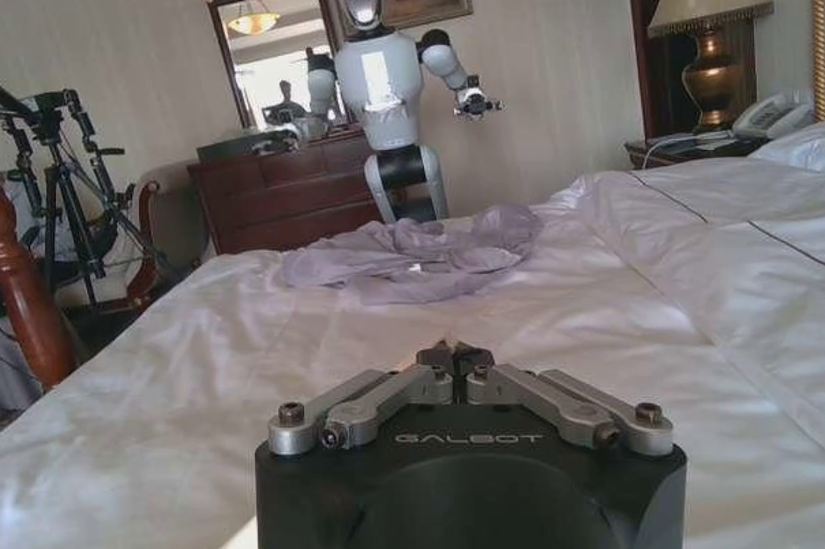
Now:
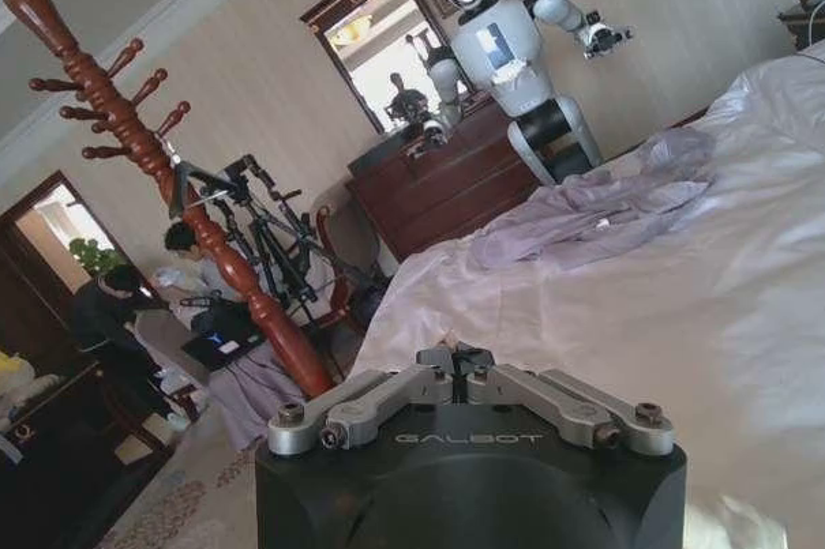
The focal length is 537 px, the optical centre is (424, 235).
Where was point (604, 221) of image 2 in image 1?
[417, 266]
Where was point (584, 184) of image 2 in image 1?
[414, 229]
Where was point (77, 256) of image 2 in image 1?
out of view
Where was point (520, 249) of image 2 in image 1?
[329, 274]
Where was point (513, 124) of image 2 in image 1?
[373, 157]
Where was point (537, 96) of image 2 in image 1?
[403, 137]
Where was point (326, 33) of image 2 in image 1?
[220, 8]
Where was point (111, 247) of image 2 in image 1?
out of view
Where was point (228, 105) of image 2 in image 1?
[82, 40]
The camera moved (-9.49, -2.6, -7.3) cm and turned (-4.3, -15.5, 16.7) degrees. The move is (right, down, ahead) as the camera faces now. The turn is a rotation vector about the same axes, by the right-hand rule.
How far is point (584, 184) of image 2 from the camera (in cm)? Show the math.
Same point in image 1: (414, 229)
Lens distortion: small
Corrected for the turn = (414, 229) rotated by (4.3, 15.5, -16.7) degrees = (553, 170)
Shift in x = 553 - 584 = -31 px
Pixels from centre = 553 - 424 = 129 px
Depth = (focal length * move right - pixels from centre * move ahead) / shift = (537 * (-9.49) - 129 * (-7.3)) / (-31) = (-5096.13 - (-941.7)) / (-31) = -4154.43 / (-31) = 134.0 cm
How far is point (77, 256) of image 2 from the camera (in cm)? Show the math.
Same point in image 1: out of view, so can't triangulate
Estimated depth ~ 458.4 cm
